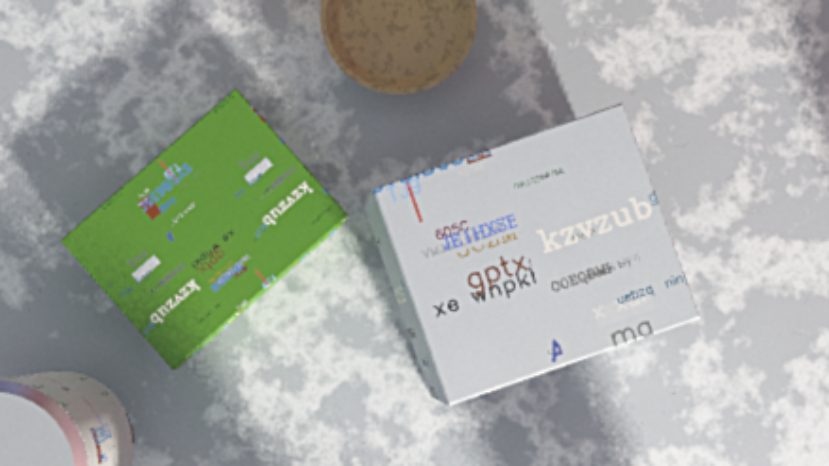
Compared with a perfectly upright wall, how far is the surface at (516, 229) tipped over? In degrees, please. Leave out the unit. 90
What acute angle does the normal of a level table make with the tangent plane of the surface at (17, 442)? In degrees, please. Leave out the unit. 90
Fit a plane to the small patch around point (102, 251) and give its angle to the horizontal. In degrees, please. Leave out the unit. 0
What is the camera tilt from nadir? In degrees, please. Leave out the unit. 7
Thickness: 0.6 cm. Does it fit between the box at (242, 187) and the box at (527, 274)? Yes
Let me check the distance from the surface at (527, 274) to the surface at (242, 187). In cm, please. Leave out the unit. 13.0
